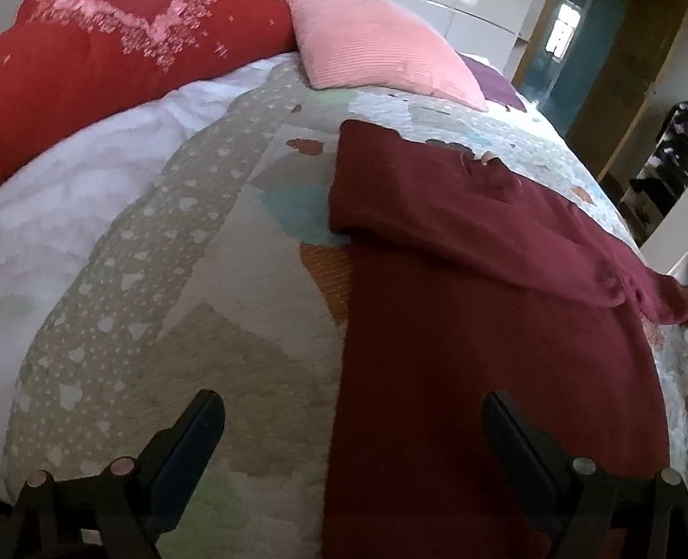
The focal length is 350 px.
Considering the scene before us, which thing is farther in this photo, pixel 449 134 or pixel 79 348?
pixel 449 134

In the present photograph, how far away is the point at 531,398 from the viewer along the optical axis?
19.7 cm

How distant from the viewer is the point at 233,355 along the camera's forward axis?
0.646ft

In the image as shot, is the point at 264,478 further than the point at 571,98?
No

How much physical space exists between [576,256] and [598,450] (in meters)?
0.22

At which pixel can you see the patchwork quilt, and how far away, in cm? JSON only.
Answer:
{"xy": [187, 312], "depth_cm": 20.8}

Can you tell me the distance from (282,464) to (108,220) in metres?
0.24

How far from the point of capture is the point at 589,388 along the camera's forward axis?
0.691ft

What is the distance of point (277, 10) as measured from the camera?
55.8 cm

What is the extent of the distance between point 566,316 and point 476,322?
4.32 inches

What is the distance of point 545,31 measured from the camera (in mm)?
1840

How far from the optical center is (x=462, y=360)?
0.675 ft

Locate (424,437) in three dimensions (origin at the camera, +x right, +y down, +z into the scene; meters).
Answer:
(0.045, 0.088, 0.173)

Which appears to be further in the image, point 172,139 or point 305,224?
point 172,139

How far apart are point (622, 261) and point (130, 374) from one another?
0.55 m

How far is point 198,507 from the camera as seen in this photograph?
0.14 meters

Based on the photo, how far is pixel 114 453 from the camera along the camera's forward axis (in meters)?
0.14

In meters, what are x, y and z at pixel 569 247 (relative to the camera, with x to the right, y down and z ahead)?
(0.254, -0.040, 0.327)
